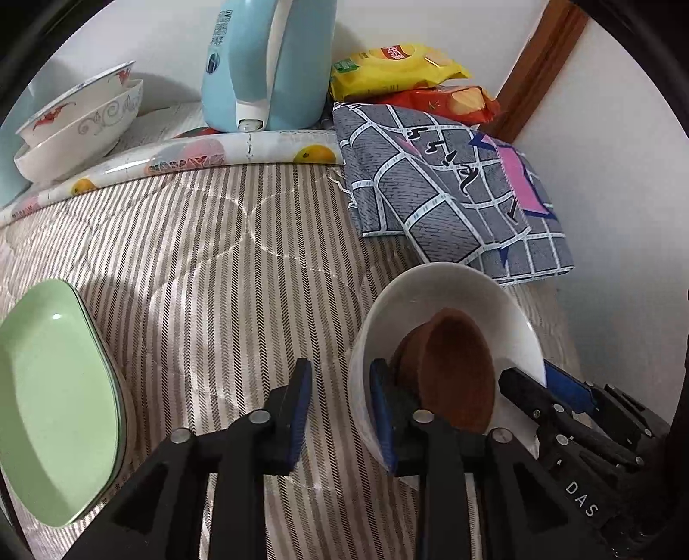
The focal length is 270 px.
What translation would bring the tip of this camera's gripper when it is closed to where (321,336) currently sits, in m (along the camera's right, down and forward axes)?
(-0.011, -0.012, 0.033)

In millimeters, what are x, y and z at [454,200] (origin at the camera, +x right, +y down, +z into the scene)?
(76, -66, 156)

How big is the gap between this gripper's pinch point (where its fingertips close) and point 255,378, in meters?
0.05

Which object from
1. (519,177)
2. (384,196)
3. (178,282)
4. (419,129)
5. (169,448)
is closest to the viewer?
(169,448)

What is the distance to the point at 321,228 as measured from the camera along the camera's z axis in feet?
0.66

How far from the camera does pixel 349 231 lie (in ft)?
0.68

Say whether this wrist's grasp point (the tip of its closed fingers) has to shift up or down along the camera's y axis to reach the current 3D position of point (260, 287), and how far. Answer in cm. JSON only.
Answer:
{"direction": "up", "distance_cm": 4.3}

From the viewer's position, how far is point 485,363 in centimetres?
11.8

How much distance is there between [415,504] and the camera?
127 mm

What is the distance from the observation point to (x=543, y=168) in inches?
12.90

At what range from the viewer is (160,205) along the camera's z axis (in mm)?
176

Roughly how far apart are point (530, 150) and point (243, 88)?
0.49m

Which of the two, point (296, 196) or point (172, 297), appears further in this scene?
point (296, 196)

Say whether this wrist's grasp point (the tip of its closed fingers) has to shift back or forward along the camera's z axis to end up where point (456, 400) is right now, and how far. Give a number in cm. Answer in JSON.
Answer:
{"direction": "back", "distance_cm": 1.8}

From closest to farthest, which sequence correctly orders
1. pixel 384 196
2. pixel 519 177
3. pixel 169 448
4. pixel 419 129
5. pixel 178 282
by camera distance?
pixel 169 448 < pixel 178 282 < pixel 384 196 < pixel 419 129 < pixel 519 177

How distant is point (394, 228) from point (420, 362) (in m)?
0.13

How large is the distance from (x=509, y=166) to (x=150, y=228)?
1.167 feet

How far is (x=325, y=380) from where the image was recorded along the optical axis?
0.15 metres

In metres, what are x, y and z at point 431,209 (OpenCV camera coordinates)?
(0.058, -0.057, 0.154)

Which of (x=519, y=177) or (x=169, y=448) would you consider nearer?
(x=169, y=448)

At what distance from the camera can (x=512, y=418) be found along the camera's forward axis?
0.12 m

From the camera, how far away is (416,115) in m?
0.20

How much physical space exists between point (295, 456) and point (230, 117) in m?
0.27

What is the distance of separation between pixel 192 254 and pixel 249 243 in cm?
4.4

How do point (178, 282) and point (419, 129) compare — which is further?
point (419, 129)

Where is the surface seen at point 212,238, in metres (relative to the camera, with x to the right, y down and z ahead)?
(-0.094, -0.045, 0.175)

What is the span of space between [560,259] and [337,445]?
293 millimetres
